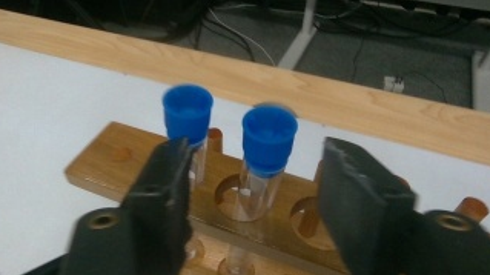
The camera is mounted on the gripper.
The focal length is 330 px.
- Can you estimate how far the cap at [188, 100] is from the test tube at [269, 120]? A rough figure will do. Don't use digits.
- three centimetres
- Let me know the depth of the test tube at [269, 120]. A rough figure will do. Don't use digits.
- ten centimetres
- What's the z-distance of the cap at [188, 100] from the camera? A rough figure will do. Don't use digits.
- eleven centimetres
